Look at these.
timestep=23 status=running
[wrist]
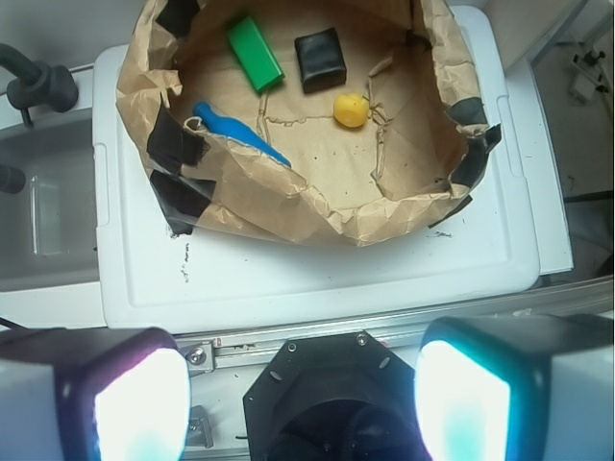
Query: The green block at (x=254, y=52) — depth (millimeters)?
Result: 285 mm
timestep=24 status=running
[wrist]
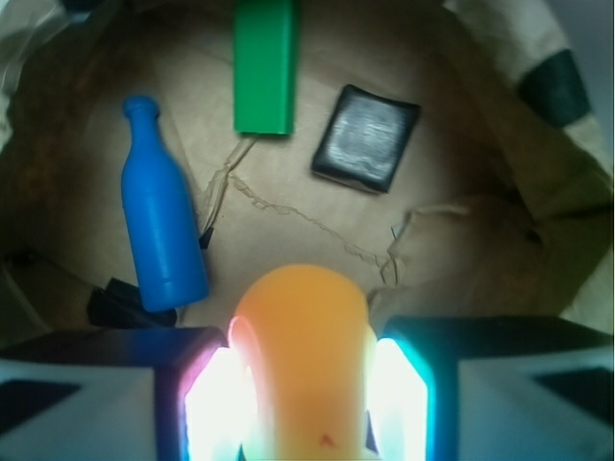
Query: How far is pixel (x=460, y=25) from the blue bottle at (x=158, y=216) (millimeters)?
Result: 145 mm
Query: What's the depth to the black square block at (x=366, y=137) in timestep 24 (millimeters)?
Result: 154 mm
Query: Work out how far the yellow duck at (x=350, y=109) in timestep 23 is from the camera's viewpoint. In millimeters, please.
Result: 275 mm
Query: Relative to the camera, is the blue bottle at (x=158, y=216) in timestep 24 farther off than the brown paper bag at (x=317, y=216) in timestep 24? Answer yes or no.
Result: No
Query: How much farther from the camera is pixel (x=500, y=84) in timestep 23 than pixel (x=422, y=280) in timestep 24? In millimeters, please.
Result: 113 mm
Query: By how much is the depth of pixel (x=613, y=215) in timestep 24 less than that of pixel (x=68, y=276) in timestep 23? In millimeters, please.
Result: 232 mm
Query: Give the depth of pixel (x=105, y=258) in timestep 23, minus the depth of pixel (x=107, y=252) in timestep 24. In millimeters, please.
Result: 110 mm
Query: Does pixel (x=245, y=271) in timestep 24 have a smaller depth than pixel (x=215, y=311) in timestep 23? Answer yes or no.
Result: Yes
